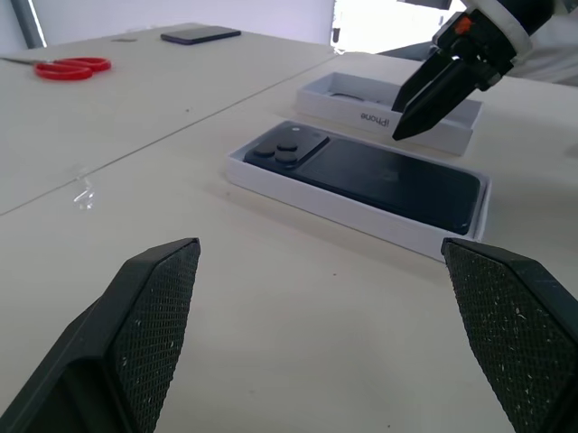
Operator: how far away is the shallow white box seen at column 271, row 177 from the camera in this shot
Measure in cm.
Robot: 24.9 cm
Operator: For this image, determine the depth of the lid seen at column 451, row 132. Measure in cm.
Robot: 32.4 cm
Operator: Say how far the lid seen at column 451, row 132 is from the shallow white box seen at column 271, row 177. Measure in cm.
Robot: 18.4 cm
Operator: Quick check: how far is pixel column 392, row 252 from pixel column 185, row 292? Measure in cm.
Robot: 15.3 cm
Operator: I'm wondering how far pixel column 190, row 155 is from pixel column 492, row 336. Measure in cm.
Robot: 27.4 cm
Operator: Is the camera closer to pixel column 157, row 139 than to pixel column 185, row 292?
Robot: no
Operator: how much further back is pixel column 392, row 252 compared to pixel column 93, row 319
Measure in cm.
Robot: 15.4 cm
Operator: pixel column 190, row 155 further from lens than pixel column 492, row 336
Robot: yes
